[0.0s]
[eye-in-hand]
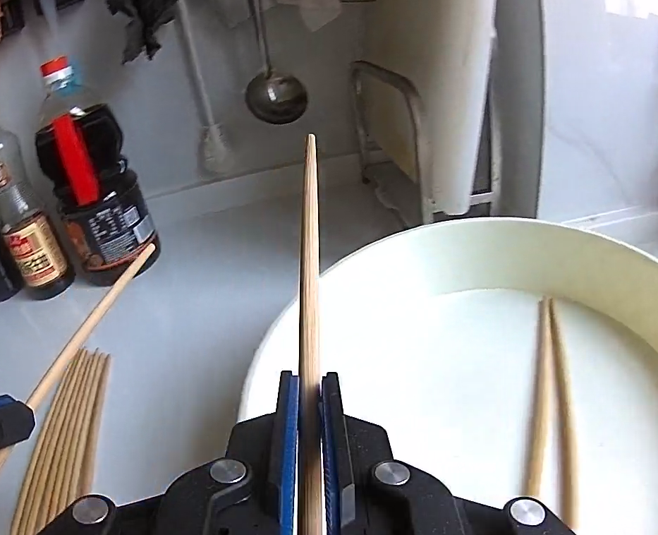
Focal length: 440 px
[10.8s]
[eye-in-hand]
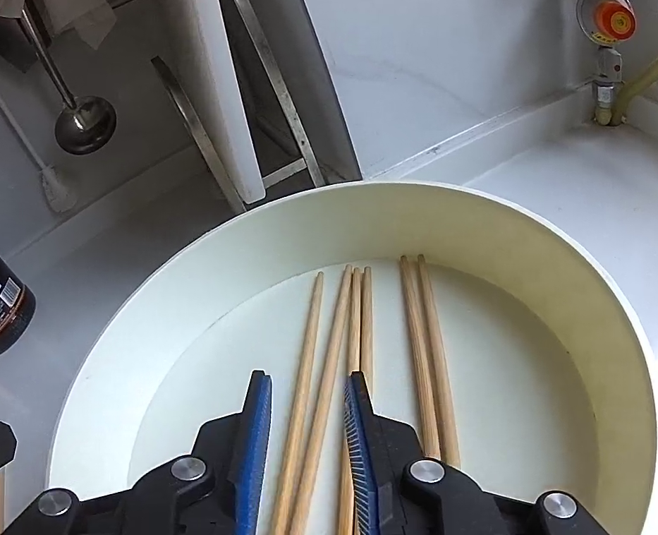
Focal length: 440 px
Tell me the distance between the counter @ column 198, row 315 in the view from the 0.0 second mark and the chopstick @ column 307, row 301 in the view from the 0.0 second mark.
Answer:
About 272 millimeters.
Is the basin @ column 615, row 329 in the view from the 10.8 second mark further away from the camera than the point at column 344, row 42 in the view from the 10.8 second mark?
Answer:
Nope.
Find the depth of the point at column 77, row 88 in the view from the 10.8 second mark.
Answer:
About 410 millimeters.
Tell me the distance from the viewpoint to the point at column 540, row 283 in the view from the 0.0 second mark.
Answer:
About 307 millimeters.
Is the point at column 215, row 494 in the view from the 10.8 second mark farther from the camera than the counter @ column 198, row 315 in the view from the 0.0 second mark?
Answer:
Nope.
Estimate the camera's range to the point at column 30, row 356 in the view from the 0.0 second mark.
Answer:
About 368 millimeters.
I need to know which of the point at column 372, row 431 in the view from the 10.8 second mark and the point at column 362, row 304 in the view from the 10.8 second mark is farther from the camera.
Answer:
The point at column 362, row 304 in the view from the 10.8 second mark.
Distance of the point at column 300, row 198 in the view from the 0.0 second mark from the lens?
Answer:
About 563 millimeters.
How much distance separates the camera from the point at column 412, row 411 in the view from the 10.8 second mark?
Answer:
About 211 millimeters.
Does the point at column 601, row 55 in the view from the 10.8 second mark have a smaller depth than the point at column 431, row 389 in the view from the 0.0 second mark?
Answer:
Nope.
